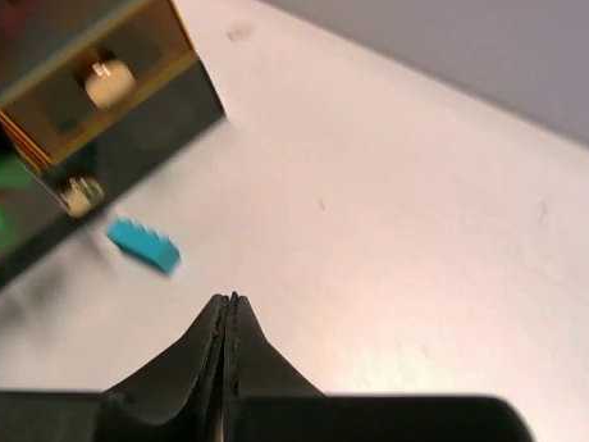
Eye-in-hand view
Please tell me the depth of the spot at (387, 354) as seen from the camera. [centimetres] 36.8 cm
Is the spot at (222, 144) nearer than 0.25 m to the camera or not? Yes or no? no
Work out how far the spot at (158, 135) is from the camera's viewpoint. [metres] 0.482 m
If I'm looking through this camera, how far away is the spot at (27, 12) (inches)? 13.5 in
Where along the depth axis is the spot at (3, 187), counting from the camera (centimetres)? 40.9 cm
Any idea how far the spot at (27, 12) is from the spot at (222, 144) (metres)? 0.213 m
